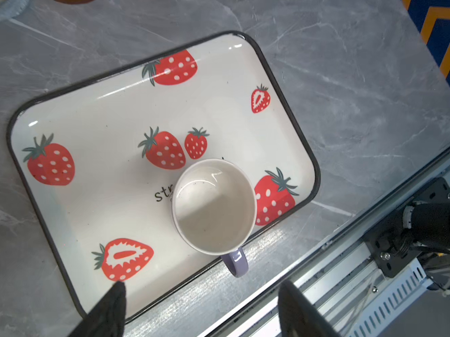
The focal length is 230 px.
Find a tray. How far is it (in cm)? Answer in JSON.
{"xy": [83, 117], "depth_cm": 29.2}
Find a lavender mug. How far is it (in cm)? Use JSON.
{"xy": [215, 205], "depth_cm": 30.2}
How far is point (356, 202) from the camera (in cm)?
36.5
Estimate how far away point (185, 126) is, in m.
0.320
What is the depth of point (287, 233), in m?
0.330
